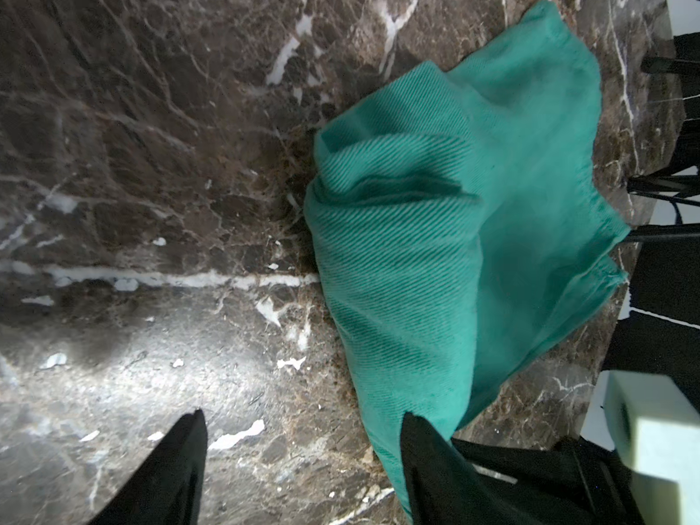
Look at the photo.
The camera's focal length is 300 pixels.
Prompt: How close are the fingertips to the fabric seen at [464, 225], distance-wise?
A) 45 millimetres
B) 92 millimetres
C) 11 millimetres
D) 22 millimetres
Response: B) 92 millimetres

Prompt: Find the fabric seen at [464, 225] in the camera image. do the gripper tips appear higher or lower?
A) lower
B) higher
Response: A) lower

